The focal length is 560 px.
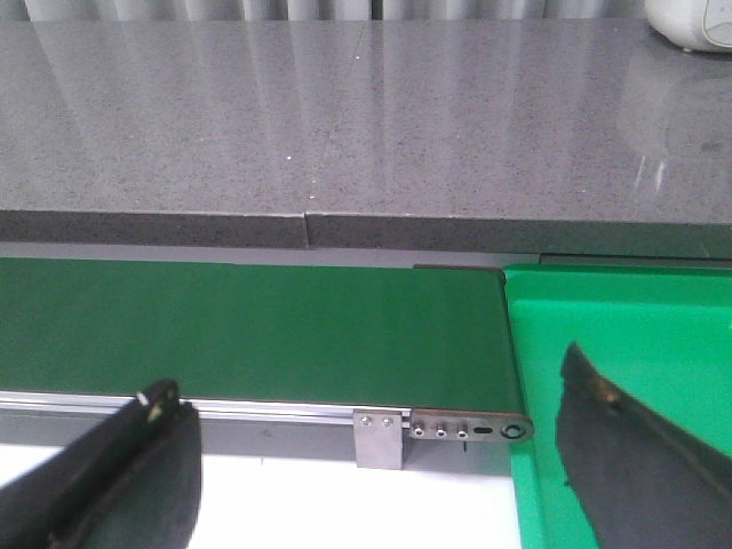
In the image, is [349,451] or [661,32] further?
[661,32]

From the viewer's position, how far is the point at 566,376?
0.12m

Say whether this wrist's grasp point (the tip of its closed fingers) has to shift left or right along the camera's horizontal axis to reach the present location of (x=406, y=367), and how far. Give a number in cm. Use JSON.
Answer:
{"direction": "right", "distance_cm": 2.9}

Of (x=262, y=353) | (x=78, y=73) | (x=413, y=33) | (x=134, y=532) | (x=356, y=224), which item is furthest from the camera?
(x=413, y=33)

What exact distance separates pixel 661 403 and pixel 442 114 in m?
0.40

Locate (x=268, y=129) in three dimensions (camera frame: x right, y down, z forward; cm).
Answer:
(-11.2, -15.7, 67.5)

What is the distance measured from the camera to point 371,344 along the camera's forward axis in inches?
16.83

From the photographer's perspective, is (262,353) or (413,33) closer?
(262,353)

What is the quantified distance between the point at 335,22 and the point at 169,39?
0.952ft

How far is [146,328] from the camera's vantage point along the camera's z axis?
0.45 m

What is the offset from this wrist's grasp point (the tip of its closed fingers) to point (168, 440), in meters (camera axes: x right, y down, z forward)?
(-0.038, 0.000, -0.015)

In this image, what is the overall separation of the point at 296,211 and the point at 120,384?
0.22m

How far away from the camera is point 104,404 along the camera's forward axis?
0.40m

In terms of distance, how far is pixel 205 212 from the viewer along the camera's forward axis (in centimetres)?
53.6

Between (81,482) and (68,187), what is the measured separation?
578 millimetres

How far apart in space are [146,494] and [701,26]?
3.012 feet

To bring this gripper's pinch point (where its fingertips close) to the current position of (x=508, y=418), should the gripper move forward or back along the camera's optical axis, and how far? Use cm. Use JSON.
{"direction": "forward", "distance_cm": 25.8}

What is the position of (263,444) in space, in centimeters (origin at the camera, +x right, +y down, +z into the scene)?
(-7.8, 14.4, 44.6)

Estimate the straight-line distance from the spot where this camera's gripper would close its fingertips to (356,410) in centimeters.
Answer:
27.8

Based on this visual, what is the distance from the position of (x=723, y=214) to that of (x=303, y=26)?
75.9 centimetres

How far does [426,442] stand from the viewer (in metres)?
0.44

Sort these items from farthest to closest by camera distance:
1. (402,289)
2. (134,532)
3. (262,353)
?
1. (402,289)
2. (262,353)
3. (134,532)

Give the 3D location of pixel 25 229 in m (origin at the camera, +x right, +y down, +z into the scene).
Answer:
(-0.333, -0.032, 0.563)

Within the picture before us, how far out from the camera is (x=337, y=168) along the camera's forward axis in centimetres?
59.3

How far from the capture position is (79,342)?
44.0 centimetres

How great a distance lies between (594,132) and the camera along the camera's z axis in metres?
0.64
